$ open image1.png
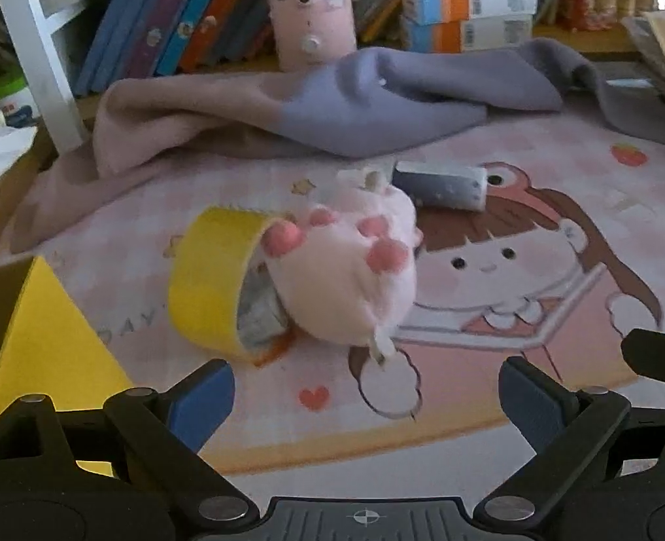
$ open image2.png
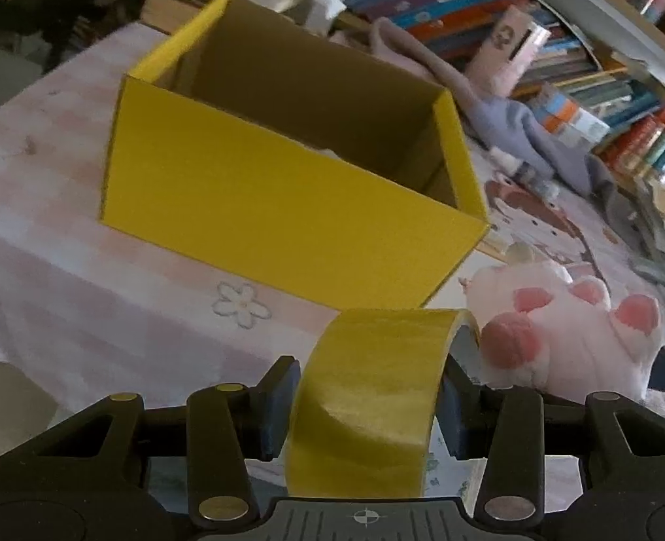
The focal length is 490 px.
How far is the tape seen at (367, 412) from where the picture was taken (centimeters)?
11.9
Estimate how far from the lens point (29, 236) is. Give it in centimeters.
28.3
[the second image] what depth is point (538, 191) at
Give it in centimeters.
67.0
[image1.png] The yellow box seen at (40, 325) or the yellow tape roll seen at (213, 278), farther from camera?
yellow tape roll
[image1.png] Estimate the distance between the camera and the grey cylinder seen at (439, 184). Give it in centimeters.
35.2
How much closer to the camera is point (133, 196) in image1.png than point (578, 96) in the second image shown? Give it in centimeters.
36.7
